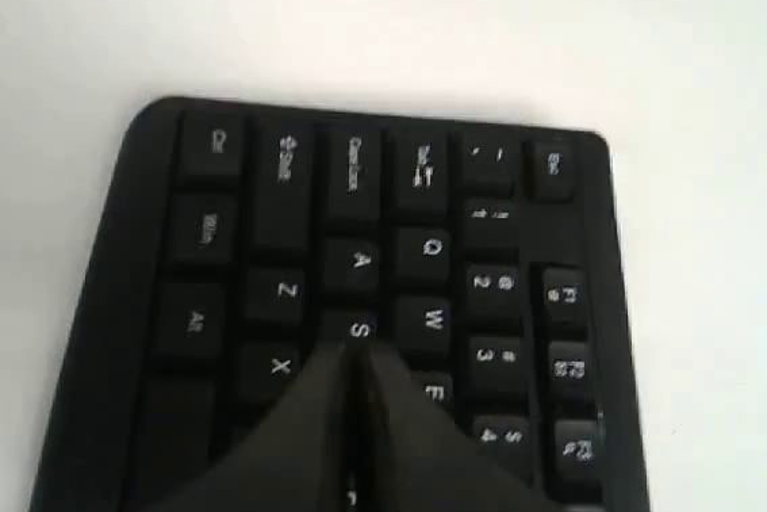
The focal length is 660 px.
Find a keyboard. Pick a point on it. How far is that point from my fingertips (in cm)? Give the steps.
Where the fingertips would meet: pixel (354, 421), depth ~ 12.0 cm
Keyboard: pixel (269, 230), depth ~ 17.2 cm
Ahead = object depth - fingertip depth = 17.2 - 12.0 = 5.2 cm
Right of the fingertips ~ -2.1 cm
Down from the fingertips ~ -3.4 cm
Straight-line distance = sqrt(ahead**2 + right**2 + down**2) = sqrt(5.2**2 + (-2.1)**2 + (-3.4)**2) = 6.6 cm
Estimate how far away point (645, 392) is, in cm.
19.3
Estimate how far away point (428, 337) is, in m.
0.167
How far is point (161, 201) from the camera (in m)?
0.174
